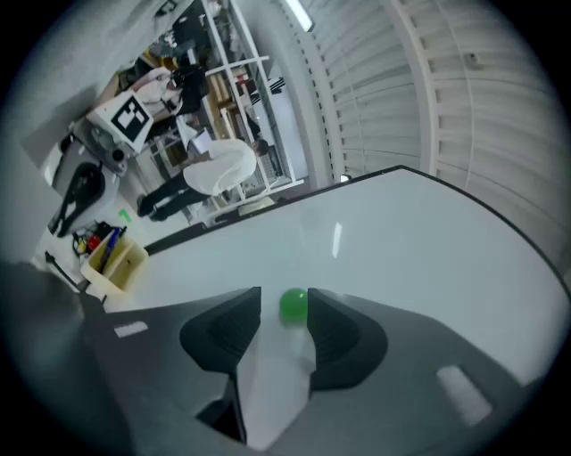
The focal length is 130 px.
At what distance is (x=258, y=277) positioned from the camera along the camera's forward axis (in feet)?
0.537

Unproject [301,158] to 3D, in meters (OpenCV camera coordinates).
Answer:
(0.355, -1.528, 2.882)

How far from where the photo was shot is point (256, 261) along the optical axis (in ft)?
0.604

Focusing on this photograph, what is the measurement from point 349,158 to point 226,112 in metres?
2.101

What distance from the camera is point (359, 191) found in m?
0.272

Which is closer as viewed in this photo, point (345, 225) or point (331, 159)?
point (345, 225)

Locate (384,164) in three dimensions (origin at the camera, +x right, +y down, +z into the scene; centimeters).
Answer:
(140.3, -86.9, 155.3)

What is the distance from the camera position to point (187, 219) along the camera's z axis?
195.2 centimetres

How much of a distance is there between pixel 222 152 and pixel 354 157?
2.123 meters

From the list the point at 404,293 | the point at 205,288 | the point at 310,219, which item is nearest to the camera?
the point at 404,293

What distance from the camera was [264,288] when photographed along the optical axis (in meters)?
0.151

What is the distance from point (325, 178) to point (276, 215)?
272.4 centimetres

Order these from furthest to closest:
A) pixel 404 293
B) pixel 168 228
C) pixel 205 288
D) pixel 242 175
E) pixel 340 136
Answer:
pixel 340 136
pixel 168 228
pixel 242 175
pixel 205 288
pixel 404 293

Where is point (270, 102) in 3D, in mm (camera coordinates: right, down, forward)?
(-196, -1628, 1409)

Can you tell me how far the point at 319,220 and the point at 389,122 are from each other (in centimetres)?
195.1

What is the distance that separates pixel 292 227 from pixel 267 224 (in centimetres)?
4.8

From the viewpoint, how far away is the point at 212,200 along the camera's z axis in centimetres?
187.2

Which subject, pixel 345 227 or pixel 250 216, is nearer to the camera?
pixel 345 227

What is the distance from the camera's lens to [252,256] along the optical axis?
7.54 inches

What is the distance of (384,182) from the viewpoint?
28.8 cm

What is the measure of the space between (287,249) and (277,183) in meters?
2.192

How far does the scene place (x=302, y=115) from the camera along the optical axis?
197.3 cm

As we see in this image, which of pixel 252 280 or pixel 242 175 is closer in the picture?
pixel 252 280
